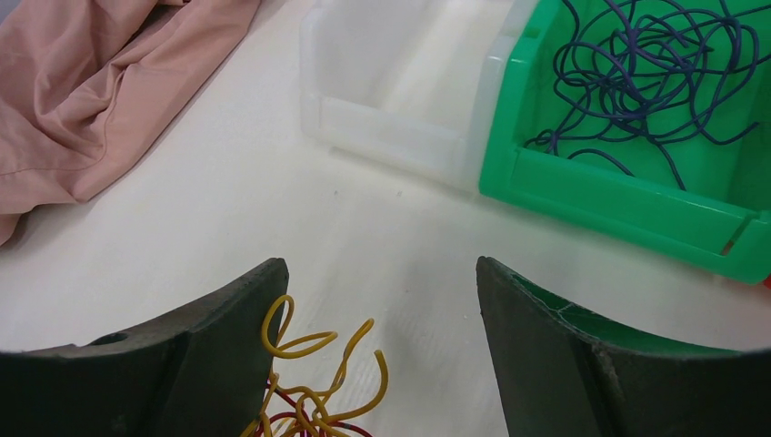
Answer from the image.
The arm's lateral step to align the jaws with the pink garment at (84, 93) is 25.2 cm left.
The remaining forward travel before the fingers are even with the pink garment is 20.9 cm.
With respect to the gripper tips, the lateral displacement of the green tray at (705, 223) is 13.1 cm right.
